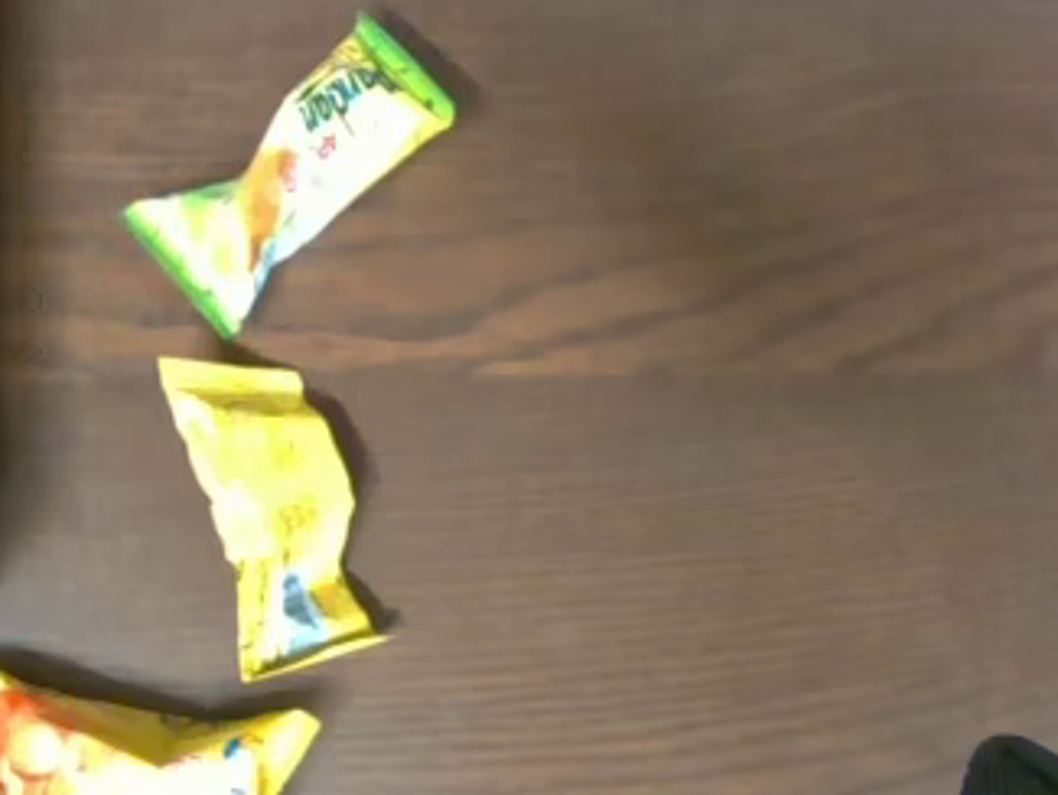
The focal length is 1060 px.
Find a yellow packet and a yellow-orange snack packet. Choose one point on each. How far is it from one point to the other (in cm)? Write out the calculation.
Yellow packet: pixel (262, 451), depth: about 35.3 cm
Yellow-orange snack packet: pixel (96, 783), depth: about 32.5 cm
Difference across the image: about 11.2 cm
Depth difference = 35.3 - 32.5 = 2.8 cm
Total distance = sqrt(difference across the image^2 + depth difference^2) = sqrt(11.2^2 + 2.8^2) = 11.5 cm
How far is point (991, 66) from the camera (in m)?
0.44
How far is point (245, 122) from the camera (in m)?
0.41
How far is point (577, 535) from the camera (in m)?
0.39
